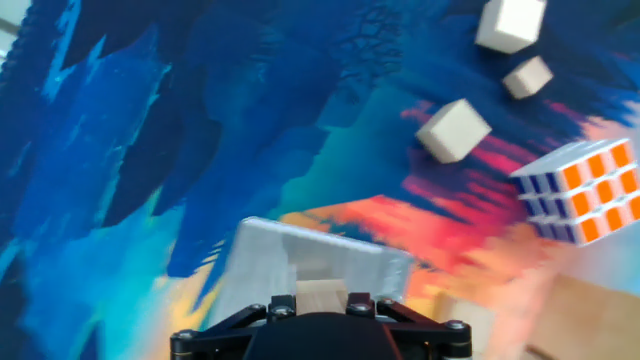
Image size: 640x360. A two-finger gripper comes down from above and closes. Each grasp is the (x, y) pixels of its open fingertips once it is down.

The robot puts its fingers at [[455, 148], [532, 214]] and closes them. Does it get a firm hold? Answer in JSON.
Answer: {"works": false, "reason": "finger_hits_object"}

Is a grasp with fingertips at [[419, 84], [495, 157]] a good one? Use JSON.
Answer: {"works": true}

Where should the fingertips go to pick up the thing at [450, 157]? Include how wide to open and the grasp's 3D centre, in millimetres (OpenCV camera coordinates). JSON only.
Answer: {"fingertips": [[406, 101], [486, 164]], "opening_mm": 76, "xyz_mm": [90, -39, 331]}

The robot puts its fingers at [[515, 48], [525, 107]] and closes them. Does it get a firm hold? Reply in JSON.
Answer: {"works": false, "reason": "blocked"}

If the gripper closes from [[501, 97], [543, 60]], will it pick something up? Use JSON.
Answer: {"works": true}

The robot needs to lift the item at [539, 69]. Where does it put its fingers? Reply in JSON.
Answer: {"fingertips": [[501, 97], [543, 61]]}

